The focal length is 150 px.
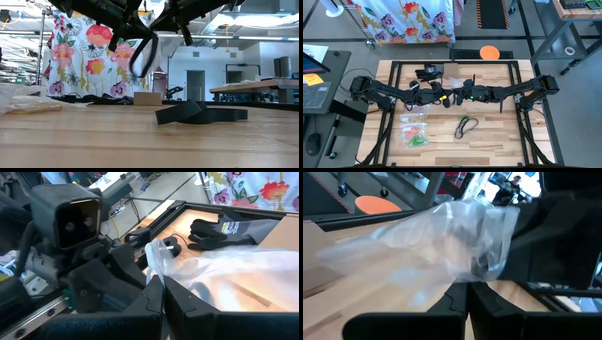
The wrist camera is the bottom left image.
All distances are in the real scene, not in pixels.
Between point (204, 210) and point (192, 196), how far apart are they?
86.74 inches

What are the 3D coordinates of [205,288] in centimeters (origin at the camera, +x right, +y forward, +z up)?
(12.5, 33.2, -7.1)

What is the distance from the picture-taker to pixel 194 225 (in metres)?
0.457

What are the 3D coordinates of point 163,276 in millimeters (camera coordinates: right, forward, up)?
(10, 101, -14)

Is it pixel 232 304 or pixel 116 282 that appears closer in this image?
pixel 116 282

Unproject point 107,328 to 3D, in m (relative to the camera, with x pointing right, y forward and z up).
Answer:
(-0.010, 0.036, -0.017)

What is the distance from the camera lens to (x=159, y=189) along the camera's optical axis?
3430 mm

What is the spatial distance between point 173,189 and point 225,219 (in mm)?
2946

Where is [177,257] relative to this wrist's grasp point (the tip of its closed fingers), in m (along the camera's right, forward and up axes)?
(0.074, 0.336, 0.015)

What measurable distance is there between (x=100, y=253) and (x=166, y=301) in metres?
0.083

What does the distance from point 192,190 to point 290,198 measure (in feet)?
5.881

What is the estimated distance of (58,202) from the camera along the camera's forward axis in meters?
0.108

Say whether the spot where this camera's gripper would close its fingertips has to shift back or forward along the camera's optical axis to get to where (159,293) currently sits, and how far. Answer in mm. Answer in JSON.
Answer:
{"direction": "back", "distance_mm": 33}

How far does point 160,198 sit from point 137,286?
318.4cm

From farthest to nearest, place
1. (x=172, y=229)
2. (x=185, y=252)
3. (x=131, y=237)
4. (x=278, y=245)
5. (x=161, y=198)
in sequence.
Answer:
(x=161, y=198) → (x=172, y=229) → (x=185, y=252) → (x=278, y=245) → (x=131, y=237)

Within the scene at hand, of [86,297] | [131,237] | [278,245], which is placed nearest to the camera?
[86,297]

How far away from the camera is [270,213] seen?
1.163 feet

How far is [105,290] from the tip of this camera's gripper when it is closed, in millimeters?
46

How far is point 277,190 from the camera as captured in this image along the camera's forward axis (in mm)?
1058

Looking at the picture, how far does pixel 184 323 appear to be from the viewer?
62 millimetres

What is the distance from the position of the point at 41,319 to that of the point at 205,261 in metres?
0.340

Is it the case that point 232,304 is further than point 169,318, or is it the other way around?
point 232,304

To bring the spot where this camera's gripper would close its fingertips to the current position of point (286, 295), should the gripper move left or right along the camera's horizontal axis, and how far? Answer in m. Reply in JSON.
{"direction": "right", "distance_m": 0.219}

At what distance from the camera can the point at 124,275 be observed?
0.134 metres

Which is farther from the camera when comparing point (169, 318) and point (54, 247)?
point (54, 247)

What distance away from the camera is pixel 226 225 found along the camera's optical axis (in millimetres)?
396

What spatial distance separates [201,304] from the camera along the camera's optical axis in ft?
0.215
